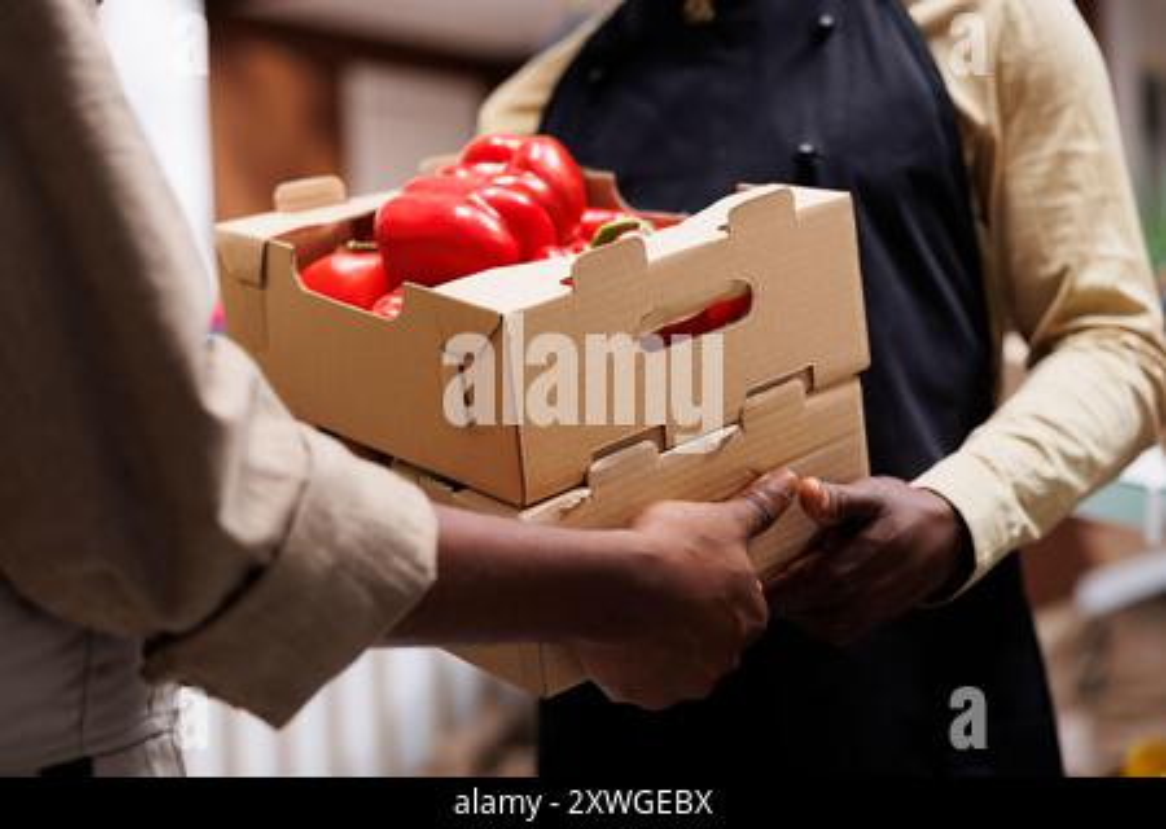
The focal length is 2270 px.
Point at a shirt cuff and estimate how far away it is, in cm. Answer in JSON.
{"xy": [314, 591], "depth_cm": 125.7}
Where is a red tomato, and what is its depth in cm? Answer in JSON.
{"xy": [348, 275], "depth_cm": 162.2}
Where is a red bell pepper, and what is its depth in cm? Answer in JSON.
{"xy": [498, 200], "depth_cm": 160.2}
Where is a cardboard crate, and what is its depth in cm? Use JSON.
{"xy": [545, 304], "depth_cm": 141.8}
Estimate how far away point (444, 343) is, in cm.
145.1
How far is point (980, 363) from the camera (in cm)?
179.2
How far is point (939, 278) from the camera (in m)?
1.739
